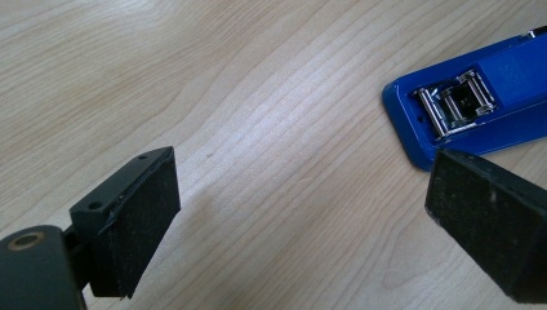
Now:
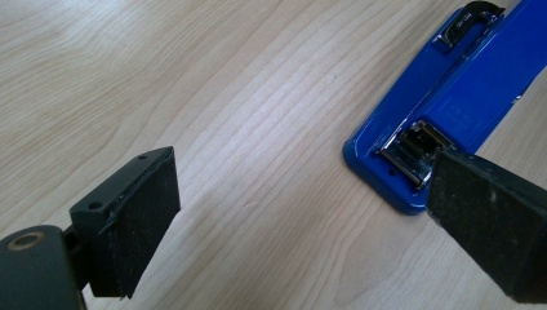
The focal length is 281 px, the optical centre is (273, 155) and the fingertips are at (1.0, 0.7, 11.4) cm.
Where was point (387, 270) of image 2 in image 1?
[436, 260]
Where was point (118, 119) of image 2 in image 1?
[180, 83]
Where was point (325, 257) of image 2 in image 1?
[375, 240]
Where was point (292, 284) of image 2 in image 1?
[340, 263]
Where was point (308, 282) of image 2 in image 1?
[357, 262]
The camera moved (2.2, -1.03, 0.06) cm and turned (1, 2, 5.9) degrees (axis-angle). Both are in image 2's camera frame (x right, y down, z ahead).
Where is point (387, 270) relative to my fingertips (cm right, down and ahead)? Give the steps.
Same point in image 1: (436, 260)
Lens distortion: small
With the camera's turn undone = (436, 260) rotated by (-1, -2, -5.9) degrees = (434, 247)
Shift in x = 434 − 387 = 47 px
Pixels from centre = 434 − 273 = 161 px
Depth = (focal length × move right − pixels from centre × move ahead) ÷ shift = (281 × 2.2 − 161 × 0.06) ÷ 47 = (618.2 − 9.66) ÷ 47 = 608.54 ÷ 47 = 12.9 cm
Right of the camera = (x − centre x) × depth ÷ focal length = (387 − 273) × 12.9 ÷ 281 = 5.2 cm
Down from the camera = (y − centre y) × depth ÷ focal length = (270 − 155) × 12.9 ÷ 281 = 5.3 cm
From the fingertips = (right, down, depth) − fingertips = (5.2, 5.3, 12.9) − (1.0, 0.7, 11.4) = (4.2, 4.6, 1.5) cm
Between the fingers? no
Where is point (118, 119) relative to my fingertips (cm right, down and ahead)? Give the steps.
Same point in image 1: (180, 83)
Lens distortion: small
With the camera's turn undone = (180, 83) rotated by (-1, -2, -5.9) degrees = (163, 98)
Shift in x = 163 − 118 = 45 px
Pixels from centre = 163 − 273 = -110 px
Depth = (focal length × move right − pixels from centre × move ahead) ÷ shift = (281 × 2.2 − (-110) × 0.06) ÷ 45 = (618.2 − (-6.6)) ÷ 45 = 624.8 ÷ 45 = 13.9 cm
Right of the camera = (x − centre x) × depth ÷ focal length = (118 − 273) × 13.9 ÷ 281 = -7.7 cm
Down from the camera = (y − centre y) × depth ÷ focal length = (119 − 155) × 13.9 ÷ 281 = -1.8 cm
From the fingertips = (right, down, depth) − fingertips = (-7.7, -1.8, 13.9) − (1.0, 0.7, 11.4) = (-8.7, -2.5, 2.5) cm
Between the fingers? no
